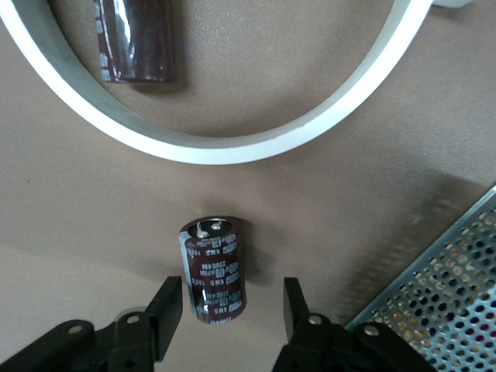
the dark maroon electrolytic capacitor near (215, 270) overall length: 5.2 cm
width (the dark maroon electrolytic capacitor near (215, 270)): 2.8 cm
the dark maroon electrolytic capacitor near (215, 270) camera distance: 13.7 cm
